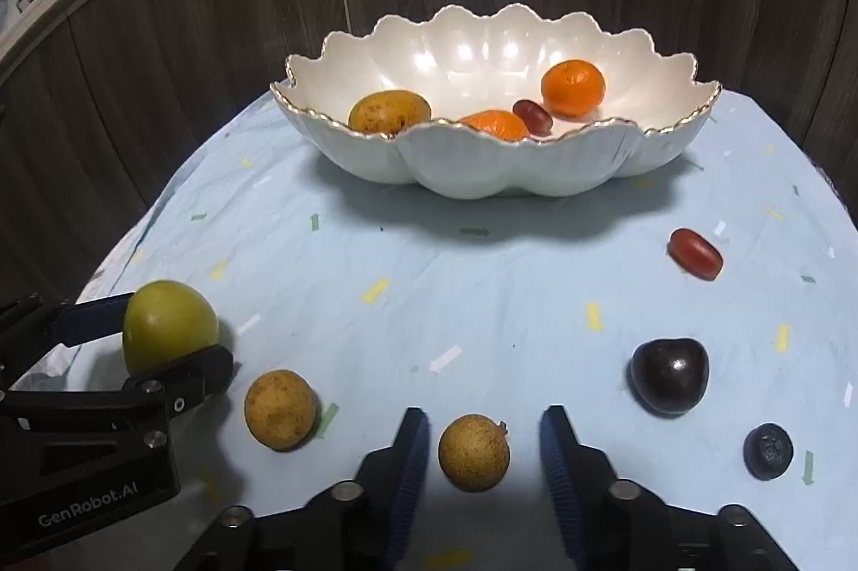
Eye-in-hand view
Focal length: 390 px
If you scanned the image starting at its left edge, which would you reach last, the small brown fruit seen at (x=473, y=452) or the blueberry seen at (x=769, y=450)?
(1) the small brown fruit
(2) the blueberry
2
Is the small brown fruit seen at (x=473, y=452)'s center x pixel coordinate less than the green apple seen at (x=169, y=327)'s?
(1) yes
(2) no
2
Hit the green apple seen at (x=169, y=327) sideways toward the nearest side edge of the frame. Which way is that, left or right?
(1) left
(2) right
1
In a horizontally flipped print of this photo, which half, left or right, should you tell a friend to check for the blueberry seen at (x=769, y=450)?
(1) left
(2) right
1
